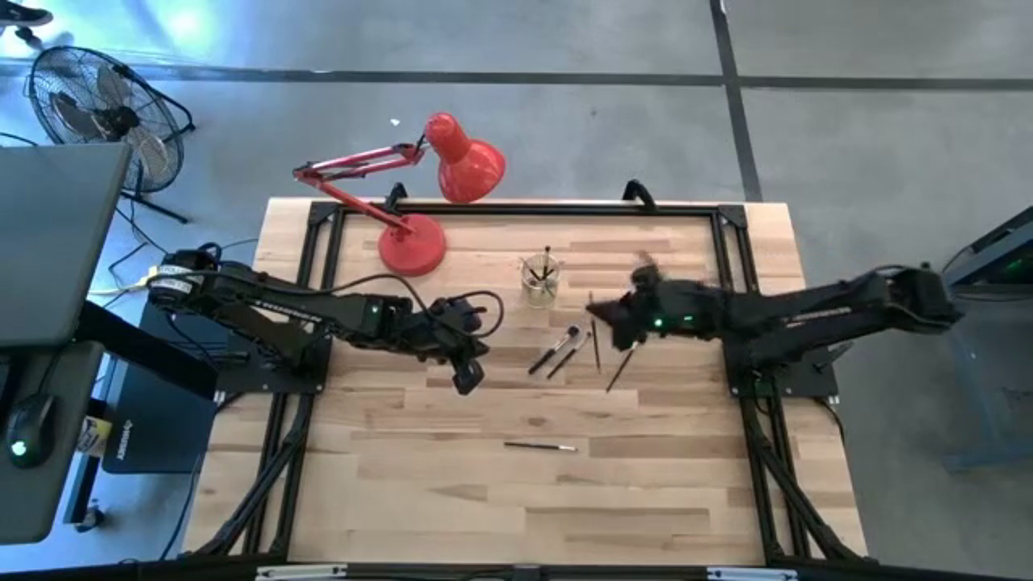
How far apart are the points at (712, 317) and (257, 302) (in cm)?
65.3
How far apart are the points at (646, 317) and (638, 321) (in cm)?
1.7
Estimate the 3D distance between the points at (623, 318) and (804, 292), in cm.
26.1
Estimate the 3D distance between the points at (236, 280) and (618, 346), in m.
0.557
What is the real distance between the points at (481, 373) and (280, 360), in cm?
36.5
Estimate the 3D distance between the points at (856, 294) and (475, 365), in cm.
55.9
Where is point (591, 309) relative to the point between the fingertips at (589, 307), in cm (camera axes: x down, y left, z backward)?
0.3, -0.2, 0.9
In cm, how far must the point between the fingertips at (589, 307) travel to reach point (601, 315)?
3.0
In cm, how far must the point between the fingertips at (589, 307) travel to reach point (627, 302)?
6.9
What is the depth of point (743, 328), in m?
0.776
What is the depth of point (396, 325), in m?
0.755
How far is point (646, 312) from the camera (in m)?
0.852
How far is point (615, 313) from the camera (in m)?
0.812
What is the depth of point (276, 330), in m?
0.880
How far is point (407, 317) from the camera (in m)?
0.758
